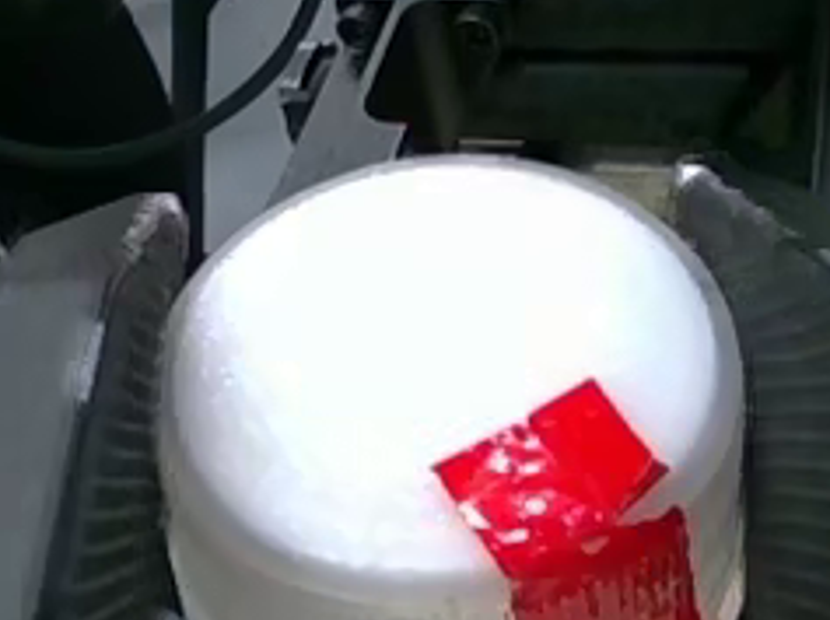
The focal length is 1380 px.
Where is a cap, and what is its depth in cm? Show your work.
Location: (453, 397)
Edge pixels: (161, 467), (736, 479)
Span in the image = √((736 - 161)² + (479 - 467)²) = 575 px
Physical span ≈ 3.3 cm
Distance from the camera = focal length · physical span / span in the image = 1380 · 3.3 / 575 = 7.9 cm
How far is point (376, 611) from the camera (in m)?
0.075
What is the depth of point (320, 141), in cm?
15.0
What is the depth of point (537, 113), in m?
0.158
